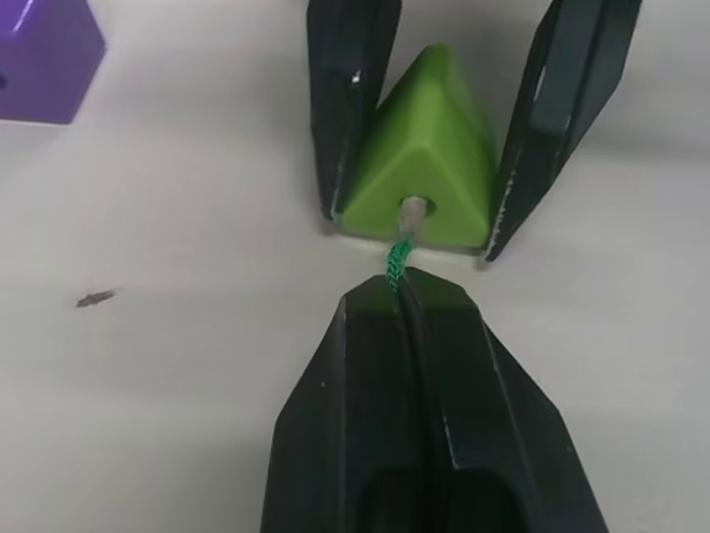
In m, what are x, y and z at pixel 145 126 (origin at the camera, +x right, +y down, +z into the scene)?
(-0.050, -0.033, 0.135)

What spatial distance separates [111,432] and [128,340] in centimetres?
1.7

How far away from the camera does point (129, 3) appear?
158mm

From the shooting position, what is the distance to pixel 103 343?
0.108 metres

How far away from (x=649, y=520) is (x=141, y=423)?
0.086m

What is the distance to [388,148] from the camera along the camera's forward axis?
107 millimetres

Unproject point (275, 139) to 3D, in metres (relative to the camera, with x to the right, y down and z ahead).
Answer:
(-0.018, -0.030, 0.133)

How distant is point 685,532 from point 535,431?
0.168 ft

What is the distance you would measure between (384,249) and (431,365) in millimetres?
52

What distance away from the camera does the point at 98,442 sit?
0.099 m

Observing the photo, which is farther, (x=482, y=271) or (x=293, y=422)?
(x=482, y=271)

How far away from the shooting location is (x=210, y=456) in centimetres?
9.8

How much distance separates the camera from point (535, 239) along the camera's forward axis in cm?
12.2

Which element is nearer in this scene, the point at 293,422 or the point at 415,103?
the point at 293,422

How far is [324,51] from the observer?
104 mm

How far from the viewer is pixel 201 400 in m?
0.103
